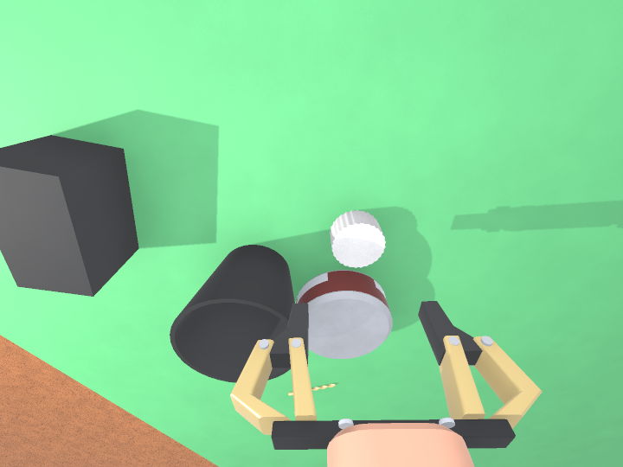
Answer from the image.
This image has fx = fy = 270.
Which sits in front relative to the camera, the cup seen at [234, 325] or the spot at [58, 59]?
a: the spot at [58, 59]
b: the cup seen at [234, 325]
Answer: a: the spot at [58, 59]
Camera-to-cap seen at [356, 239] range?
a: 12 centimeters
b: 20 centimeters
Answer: b: 20 centimeters
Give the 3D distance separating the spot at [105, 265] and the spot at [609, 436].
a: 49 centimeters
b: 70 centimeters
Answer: b: 70 centimeters
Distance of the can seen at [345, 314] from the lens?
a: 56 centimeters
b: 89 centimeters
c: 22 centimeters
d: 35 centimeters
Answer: c: 22 centimeters
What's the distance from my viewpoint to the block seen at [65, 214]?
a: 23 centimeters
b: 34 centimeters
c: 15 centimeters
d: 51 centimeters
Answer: c: 15 centimeters
